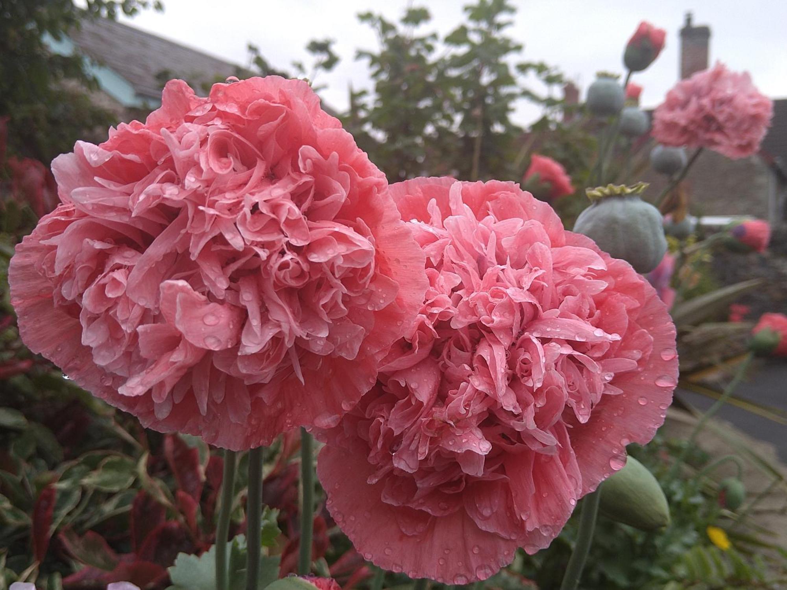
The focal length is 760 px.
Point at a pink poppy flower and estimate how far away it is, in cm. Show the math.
Pixel: (220, 265)
Endpoints: (12, 284), (418, 249)
Size in the image = √((418 − 12)² + (284 − 249)²) = 408 px
Actual size ≈ 10.6 cm
Distance from the camera = focal length × actual size ÷ size in the image = 760 × 10.6 ÷ 408 = 19.7 cm
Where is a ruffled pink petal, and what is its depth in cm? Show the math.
Pixel: (407, 527)
Endpoints: (317, 470), (492, 574)
Size in the image = √((492 − 317)² + (574 − 470)²) = 204 px
Actual size ≈ 5.9 cm
Distance from the camera = focal length × actual size ÷ size in the image = 760 × 5.9 ÷ 204 = 22.0 cm
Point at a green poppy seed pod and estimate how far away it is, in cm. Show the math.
Pixel: (625, 230)
Endpoints: (586, 208), (665, 251)
Size in the image = √((665 − 586)² + (251 − 208)²) = 90 px
Actual size ≈ 3.4 cm
Distance from the camera = focal length × actual size ÷ size in the image = 760 × 3.4 ÷ 90 = 28.7 cm
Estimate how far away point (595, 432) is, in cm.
22.6
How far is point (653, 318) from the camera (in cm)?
23.2
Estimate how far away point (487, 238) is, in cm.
22.9
